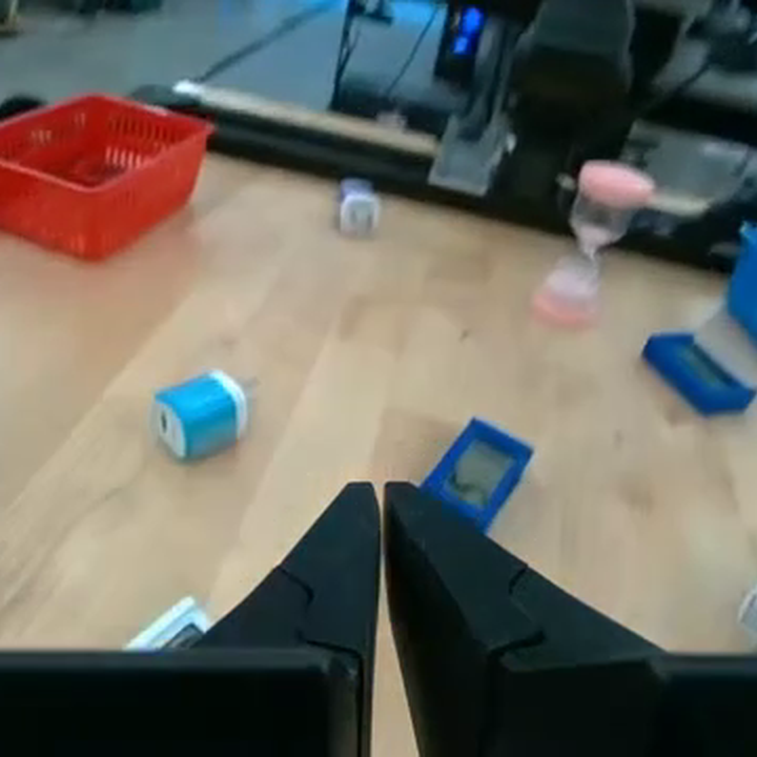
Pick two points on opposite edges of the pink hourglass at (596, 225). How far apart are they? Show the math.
Real span ≈ 10.6 cm
Endpoints: (552, 320), (625, 164)
Span in the image = √((625 − 552)² + (320 − 164)²) = 172 px
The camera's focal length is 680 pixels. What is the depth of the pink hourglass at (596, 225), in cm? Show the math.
Distance from the camera = focal length × real span / span in the image = 680 × 10.6 / 172 = 41.9 cm
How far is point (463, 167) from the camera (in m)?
0.605
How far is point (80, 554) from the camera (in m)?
0.271
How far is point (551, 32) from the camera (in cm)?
50.4
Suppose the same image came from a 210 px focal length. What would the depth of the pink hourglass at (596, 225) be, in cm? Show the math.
Distance from the camera = focal length × real span / span in the image = 210 × 10.6 / 172 = 12.9 cm
